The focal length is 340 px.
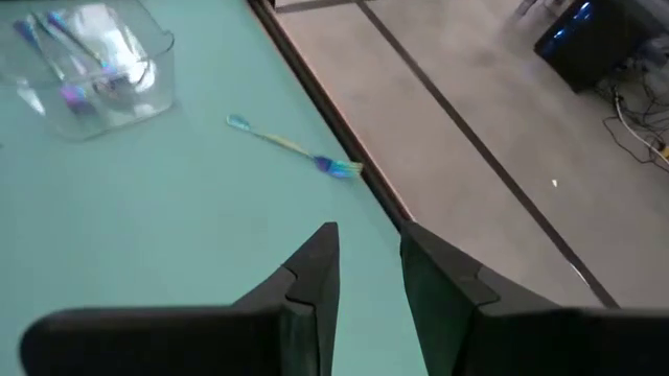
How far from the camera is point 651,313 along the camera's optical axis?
3.5 centimetres

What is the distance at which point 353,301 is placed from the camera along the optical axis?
410mm

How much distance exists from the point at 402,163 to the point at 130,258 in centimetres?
137.4

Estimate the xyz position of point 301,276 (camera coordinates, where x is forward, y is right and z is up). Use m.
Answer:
(0.071, -0.007, -0.019)

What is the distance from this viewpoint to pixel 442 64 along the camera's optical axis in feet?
6.753

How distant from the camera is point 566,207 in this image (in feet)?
5.769

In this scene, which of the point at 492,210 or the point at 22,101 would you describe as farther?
the point at 492,210

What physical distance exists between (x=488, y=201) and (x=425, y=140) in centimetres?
42.4

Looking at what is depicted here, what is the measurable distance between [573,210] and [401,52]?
1.280 metres

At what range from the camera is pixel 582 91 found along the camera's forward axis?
7.544ft

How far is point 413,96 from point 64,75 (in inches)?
65.08

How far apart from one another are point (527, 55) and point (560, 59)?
0.706ft

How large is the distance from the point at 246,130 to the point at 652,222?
236.5 cm

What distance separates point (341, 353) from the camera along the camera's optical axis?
14.92 inches

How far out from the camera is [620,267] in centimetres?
165.9

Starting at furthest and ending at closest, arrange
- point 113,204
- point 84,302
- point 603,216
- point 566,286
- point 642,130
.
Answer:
point 642,130 → point 603,216 → point 566,286 → point 113,204 → point 84,302

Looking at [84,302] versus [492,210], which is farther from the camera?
[492,210]

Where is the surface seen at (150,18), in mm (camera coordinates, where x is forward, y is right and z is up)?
(523, -286, 263)

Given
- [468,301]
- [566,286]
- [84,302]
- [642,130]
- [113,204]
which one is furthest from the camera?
[642,130]

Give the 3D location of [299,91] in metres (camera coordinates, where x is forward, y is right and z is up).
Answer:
(0.541, -0.055, 0.153)

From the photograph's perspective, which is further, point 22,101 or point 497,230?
point 497,230

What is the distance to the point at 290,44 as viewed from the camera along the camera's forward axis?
1.873 ft

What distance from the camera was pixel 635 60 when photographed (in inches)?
86.01
